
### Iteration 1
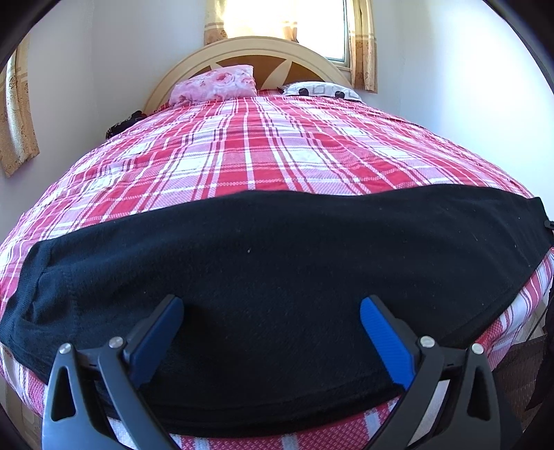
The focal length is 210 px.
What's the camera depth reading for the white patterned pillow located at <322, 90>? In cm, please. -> 119.6 cm
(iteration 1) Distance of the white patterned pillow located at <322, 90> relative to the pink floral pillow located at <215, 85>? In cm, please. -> 73.2 cm

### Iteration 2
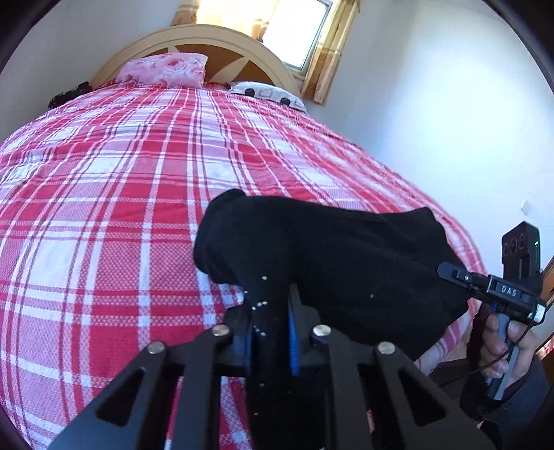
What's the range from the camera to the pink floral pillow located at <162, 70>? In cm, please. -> 79.1 cm
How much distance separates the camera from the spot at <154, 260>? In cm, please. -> 13.9 cm
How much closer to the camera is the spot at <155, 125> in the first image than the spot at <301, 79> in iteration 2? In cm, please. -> 91.3 cm
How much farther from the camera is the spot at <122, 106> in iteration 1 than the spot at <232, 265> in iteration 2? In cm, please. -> 115.7 cm

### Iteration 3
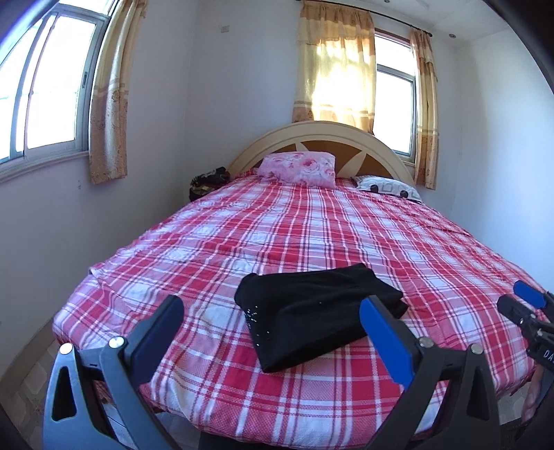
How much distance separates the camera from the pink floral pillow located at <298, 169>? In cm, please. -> 139.2 cm
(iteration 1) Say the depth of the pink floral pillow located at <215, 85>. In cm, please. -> 99.7 cm
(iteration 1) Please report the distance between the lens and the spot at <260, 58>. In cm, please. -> 125.3 cm
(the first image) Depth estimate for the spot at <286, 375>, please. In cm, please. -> 8.0 cm
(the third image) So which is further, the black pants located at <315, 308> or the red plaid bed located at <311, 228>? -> the red plaid bed
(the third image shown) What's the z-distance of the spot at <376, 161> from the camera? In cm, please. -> 170.3 cm
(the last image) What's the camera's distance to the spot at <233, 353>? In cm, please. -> 25.6 cm
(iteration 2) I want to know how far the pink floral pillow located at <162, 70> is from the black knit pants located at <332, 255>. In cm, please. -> 130.5 cm
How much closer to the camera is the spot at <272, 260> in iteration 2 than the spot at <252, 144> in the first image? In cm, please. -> 21.7 cm
